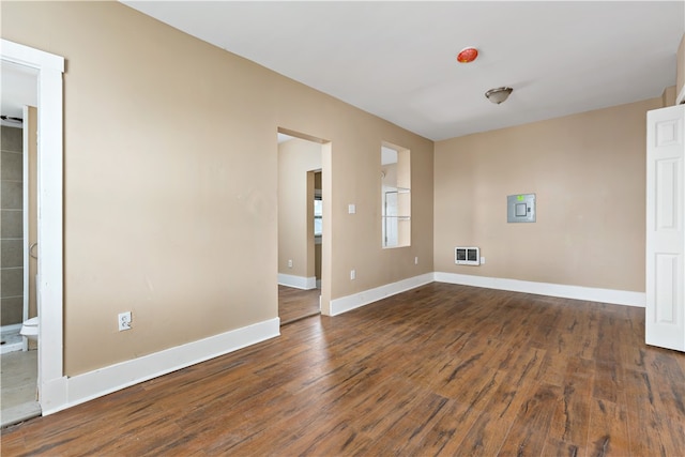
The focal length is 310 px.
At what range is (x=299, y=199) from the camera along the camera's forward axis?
5.59m

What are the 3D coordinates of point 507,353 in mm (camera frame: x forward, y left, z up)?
(2598, -1396, -1058)

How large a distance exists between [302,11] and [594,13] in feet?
6.94

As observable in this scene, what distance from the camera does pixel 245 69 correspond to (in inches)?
110

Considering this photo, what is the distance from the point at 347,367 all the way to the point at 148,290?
157 cm

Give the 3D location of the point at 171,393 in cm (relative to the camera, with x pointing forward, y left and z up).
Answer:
(201, 111, -108)

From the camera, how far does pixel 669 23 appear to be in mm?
2348

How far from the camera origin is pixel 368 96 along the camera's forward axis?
3.71 meters

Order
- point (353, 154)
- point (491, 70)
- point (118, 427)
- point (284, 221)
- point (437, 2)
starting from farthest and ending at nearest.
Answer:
point (284, 221)
point (353, 154)
point (491, 70)
point (437, 2)
point (118, 427)

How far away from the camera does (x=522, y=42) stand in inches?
101

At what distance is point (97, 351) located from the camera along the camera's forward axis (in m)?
2.00

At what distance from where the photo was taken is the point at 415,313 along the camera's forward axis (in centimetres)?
376

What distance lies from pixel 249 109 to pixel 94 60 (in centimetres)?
113

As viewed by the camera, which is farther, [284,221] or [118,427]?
[284,221]

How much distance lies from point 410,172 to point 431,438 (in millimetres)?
4173

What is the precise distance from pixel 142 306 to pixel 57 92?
4.72 ft

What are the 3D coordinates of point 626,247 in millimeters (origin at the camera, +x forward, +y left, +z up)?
(4039, -3731, -253)

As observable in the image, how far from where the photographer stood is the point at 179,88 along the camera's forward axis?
2.37 metres

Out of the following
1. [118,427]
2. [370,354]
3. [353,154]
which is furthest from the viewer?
[353,154]

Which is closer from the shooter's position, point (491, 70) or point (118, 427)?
point (118, 427)

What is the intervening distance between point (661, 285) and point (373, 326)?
2613 mm

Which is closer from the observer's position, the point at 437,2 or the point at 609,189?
the point at 437,2

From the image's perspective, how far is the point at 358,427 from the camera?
1665mm
